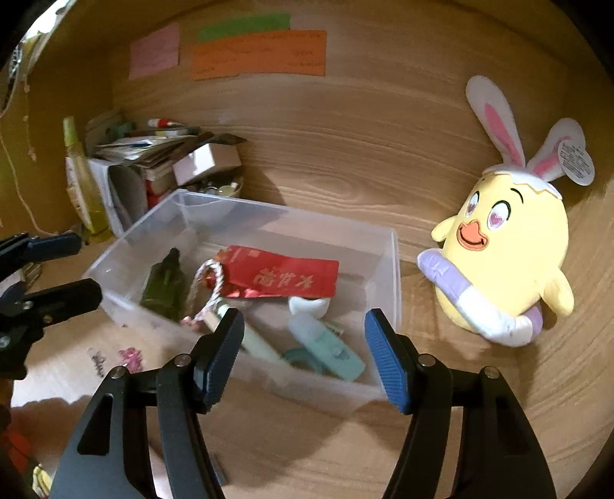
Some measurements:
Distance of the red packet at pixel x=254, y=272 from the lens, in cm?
22.7
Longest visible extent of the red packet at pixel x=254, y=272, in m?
0.111
